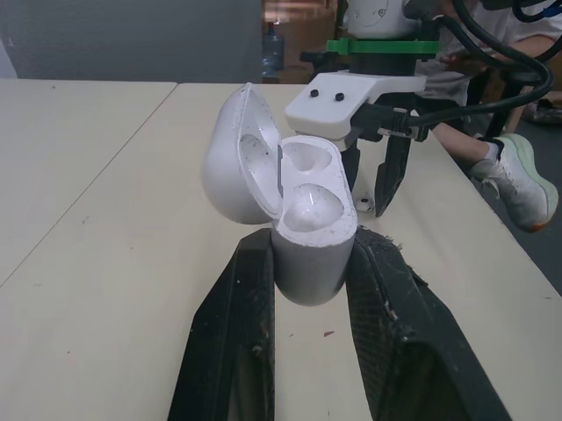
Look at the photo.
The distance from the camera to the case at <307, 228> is 81 mm.
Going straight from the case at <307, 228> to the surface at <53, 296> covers 239 mm.
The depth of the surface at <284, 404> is 176 mm.
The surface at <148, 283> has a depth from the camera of 251 mm.
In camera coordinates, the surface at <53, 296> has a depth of 241 mm.
